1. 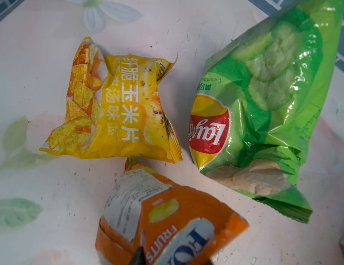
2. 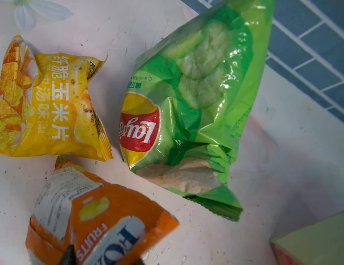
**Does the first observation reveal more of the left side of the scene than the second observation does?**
yes

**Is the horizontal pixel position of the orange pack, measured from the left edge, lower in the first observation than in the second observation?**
no

